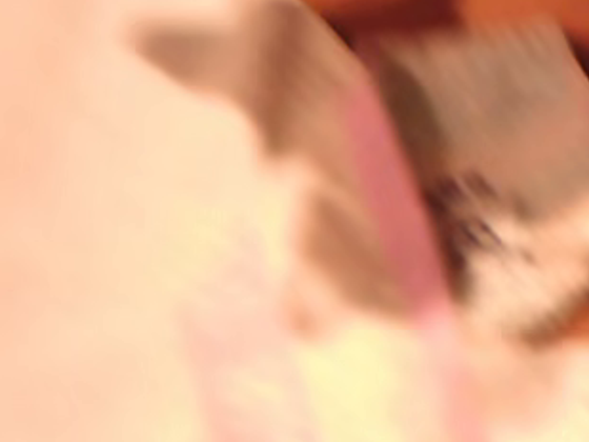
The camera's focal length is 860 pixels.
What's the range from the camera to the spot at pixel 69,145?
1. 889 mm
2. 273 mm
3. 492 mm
2

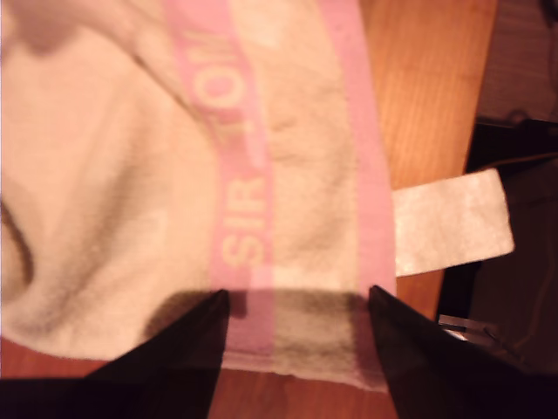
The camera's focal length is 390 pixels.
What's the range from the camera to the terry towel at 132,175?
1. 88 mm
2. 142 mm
2

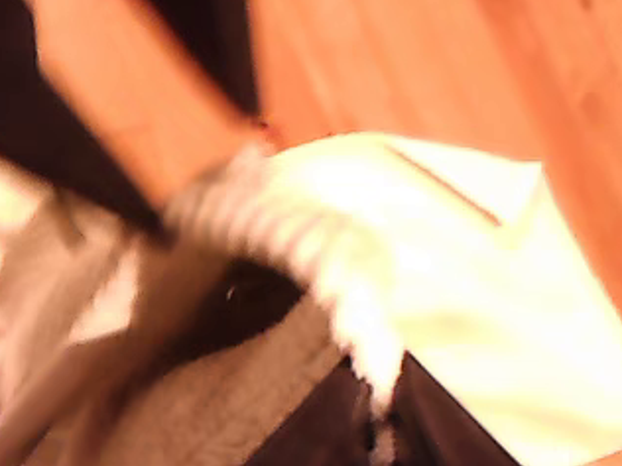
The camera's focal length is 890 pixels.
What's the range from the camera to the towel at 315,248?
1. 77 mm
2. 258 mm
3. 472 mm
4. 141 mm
4

